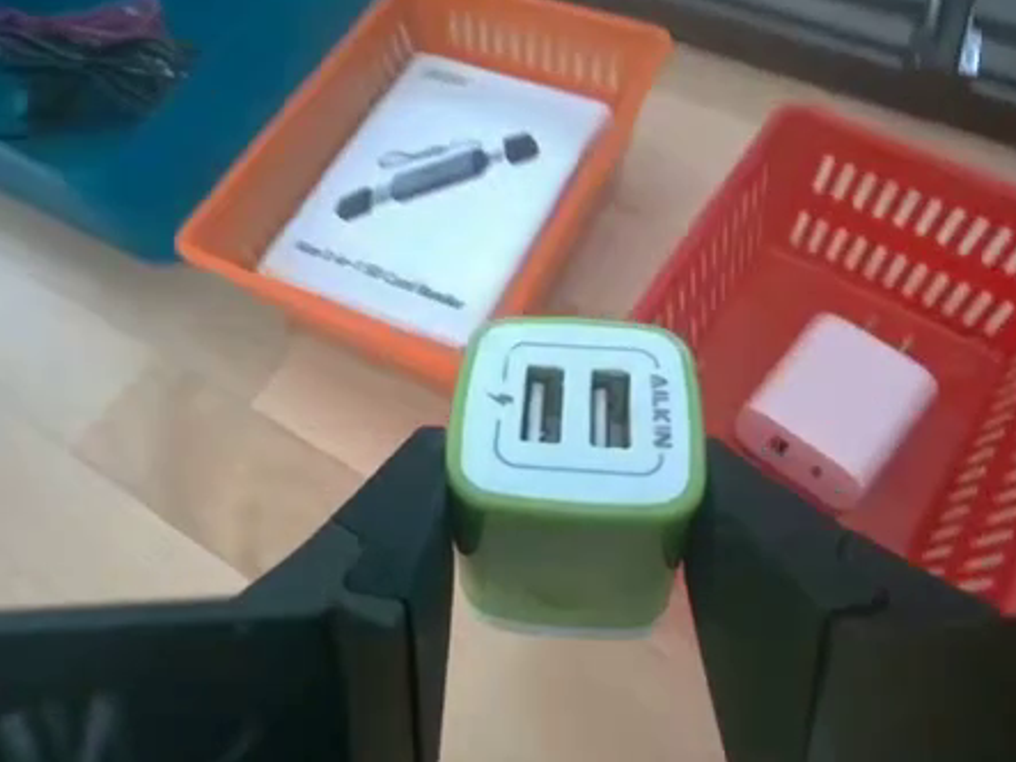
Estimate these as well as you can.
What size is the green charger along its longest edge (cm)? Return JSON. -> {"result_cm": 4.6}
narrower than 5.4 centimeters, the green charger? Return JSON. -> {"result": true}
How far is the red basket from where the picture was taken (cm)? Return JSON. -> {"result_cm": 24.8}
